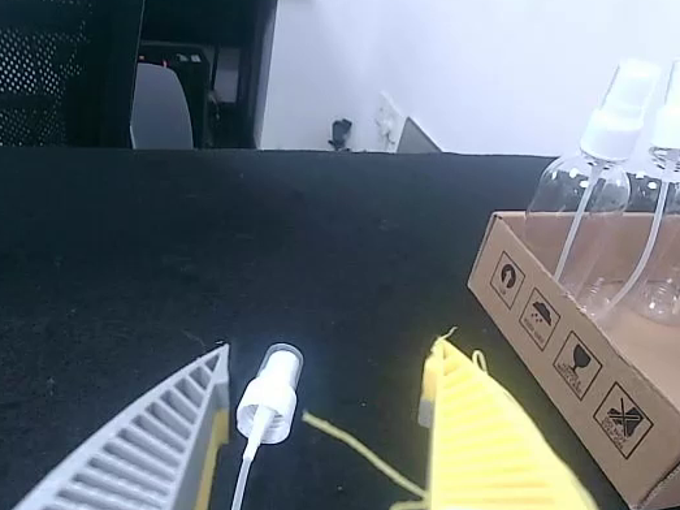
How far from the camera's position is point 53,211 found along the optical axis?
0.359 meters

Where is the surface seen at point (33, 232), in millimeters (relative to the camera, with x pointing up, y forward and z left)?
(13, 339, 181)

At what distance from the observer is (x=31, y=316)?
285 mm

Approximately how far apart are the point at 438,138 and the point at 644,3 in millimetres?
604

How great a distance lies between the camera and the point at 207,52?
1.960 meters

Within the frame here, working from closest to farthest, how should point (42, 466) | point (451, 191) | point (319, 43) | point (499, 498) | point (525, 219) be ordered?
point (499, 498), point (42, 466), point (525, 219), point (451, 191), point (319, 43)

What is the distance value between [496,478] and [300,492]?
15.9 centimetres

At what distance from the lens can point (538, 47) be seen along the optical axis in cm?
110.7

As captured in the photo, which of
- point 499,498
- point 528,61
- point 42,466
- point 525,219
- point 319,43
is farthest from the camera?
point 319,43

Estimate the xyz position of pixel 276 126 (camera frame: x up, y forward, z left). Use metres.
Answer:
(0.448, 2.062, 0.223)

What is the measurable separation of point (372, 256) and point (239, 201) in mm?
102

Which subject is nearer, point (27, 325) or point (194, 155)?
point (27, 325)

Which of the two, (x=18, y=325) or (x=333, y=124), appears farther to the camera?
(x=333, y=124)

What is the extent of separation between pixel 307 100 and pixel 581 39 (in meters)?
1.134

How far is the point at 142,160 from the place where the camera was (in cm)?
42.9

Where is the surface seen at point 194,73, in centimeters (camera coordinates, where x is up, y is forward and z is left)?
(58.3, 188.7, 46.8)

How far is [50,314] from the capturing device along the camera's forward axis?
28.8cm

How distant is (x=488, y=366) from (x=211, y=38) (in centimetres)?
186.3

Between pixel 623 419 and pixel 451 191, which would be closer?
pixel 623 419

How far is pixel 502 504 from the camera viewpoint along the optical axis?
0.088 m

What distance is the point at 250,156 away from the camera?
1.519 ft

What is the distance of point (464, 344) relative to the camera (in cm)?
32.6

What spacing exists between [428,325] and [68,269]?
7.95 inches
